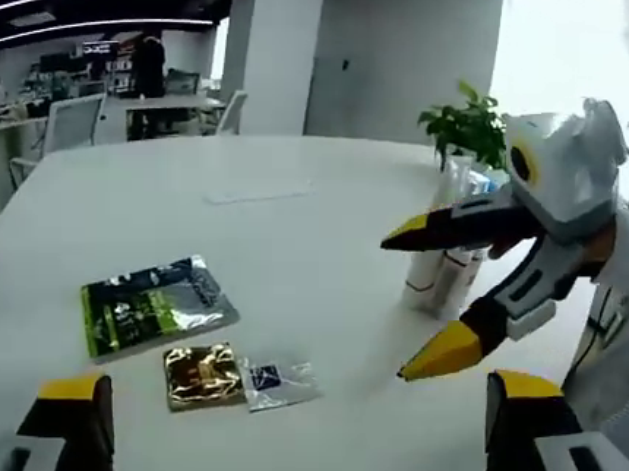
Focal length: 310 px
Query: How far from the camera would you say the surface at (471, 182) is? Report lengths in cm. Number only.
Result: 32.2
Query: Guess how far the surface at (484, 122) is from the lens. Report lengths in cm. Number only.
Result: 89.2
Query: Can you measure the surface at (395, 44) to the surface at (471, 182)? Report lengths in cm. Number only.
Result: 313.1
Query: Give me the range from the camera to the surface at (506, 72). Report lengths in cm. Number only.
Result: 194.3
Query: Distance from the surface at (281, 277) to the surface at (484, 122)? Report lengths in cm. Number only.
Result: 91.6
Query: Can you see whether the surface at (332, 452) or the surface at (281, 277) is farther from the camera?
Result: surface at (281, 277)
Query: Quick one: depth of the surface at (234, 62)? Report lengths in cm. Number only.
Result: 269.7
